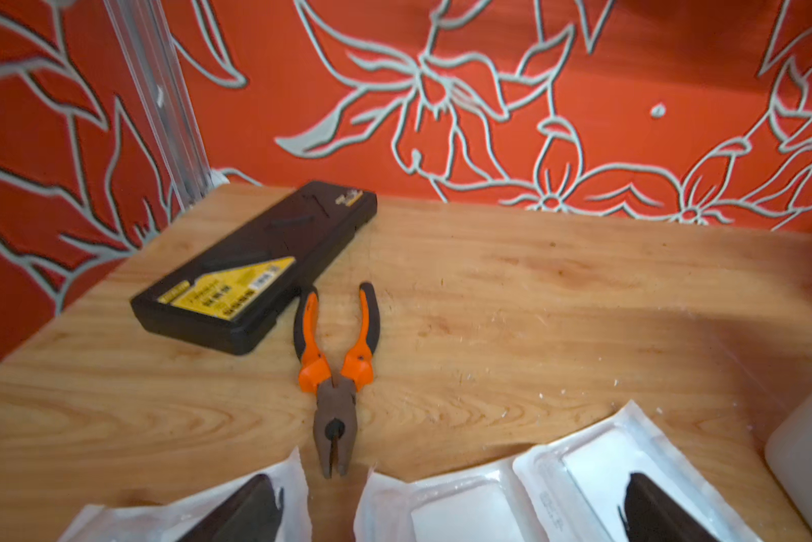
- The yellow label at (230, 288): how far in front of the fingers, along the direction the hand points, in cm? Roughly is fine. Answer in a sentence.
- The along-axis distance from the fingertips to the yellow label at (230, 288) works out to 17 cm.
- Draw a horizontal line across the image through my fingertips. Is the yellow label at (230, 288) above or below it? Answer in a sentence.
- The yellow label at (230, 288) appears above the fingertips in the image.
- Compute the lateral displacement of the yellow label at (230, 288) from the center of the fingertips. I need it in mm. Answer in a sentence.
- Lining my fingers up with the yellow label at (230, 288) takes a sideways move of 170 mm left.
